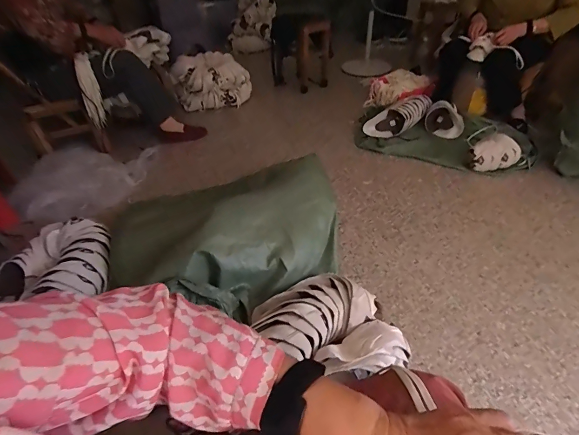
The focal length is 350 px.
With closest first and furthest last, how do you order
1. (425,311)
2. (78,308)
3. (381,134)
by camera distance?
(78,308) < (425,311) < (381,134)

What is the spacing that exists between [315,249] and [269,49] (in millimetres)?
1796

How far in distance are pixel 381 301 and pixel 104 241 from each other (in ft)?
2.734

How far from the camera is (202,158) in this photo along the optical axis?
1526 millimetres

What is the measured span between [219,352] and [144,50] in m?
1.354

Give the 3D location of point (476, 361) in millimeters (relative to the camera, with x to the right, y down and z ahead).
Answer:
(461, 355, 854)

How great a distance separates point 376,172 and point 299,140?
1.231 ft

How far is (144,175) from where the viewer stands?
145.1cm

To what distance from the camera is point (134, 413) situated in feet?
0.903

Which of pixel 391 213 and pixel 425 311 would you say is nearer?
pixel 425 311

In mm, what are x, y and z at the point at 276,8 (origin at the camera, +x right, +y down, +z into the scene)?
(-99, -1543, 2554)

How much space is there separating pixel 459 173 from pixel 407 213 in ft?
1.221

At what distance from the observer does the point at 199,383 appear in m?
0.281

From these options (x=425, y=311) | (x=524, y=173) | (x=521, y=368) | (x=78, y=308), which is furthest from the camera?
(x=524, y=173)

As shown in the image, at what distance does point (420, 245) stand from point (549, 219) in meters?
0.499

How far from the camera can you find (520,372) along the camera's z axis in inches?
32.78

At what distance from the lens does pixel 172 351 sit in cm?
28.0

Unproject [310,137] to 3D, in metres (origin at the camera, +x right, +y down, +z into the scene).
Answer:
(0.099, -0.376, 1.623)

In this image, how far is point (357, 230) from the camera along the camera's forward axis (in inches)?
48.33

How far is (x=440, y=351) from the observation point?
0.873 meters

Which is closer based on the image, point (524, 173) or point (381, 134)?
point (524, 173)

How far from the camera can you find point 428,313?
38.26 inches
